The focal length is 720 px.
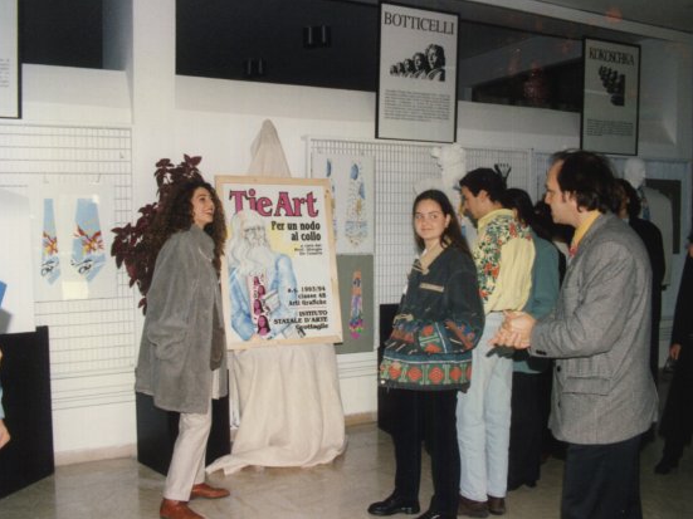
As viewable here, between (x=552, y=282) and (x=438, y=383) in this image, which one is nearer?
(x=438, y=383)

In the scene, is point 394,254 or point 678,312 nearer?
point 678,312

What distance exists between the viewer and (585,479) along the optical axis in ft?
7.54

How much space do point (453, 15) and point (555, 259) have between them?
8.07 feet

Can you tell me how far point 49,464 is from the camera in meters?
4.04

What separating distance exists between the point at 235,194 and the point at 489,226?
5.25 ft

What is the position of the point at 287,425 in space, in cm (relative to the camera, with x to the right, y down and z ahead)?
(-35, 100, 432)

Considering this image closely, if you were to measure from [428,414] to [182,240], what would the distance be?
1.43m

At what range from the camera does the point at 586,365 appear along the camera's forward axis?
2311 mm

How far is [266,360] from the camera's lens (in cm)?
431

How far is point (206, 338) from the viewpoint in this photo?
10.9 feet

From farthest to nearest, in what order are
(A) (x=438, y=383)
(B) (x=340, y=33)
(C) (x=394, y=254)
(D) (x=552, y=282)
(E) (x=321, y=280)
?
(B) (x=340, y=33)
(C) (x=394, y=254)
(E) (x=321, y=280)
(D) (x=552, y=282)
(A) (x=438, y=383)

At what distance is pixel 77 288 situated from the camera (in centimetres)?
426

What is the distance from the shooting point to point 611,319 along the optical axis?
87.9 inches

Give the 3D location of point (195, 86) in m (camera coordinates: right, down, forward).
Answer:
(-0.97, -1.12, 4.64)

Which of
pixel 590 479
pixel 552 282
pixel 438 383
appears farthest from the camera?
pixel 552 282

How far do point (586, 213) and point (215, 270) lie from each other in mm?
2055

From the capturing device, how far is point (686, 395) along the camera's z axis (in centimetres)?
415

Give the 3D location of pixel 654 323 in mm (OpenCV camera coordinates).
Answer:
(1950, 406, 4578)

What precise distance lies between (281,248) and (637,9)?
3.93 metres

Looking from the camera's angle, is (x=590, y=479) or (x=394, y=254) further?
(x=394, y=254)

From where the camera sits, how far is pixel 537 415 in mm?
3933

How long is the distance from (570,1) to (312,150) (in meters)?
2.67
